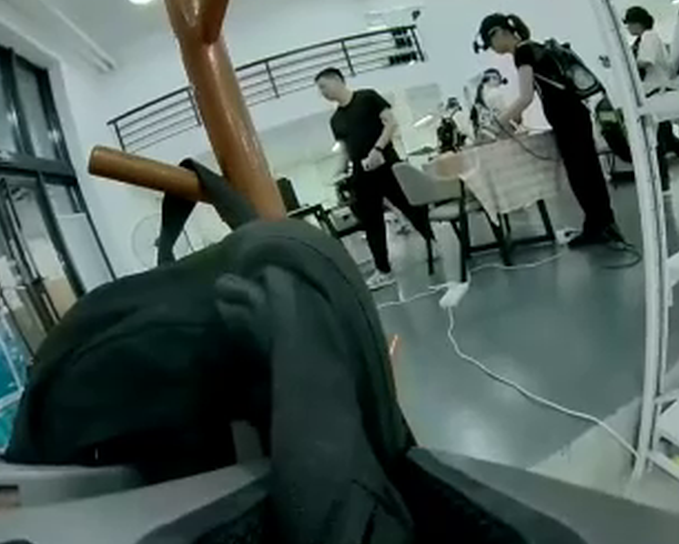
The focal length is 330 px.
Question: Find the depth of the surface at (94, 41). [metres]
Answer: Close to 4.244 metres.

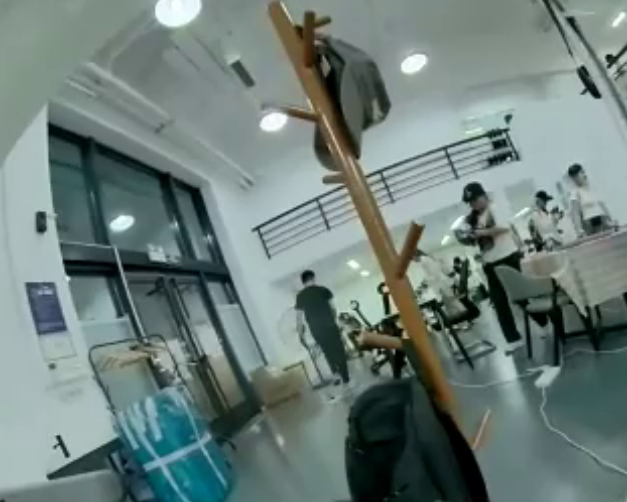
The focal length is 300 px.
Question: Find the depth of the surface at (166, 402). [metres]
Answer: Close to 1.867 metres.

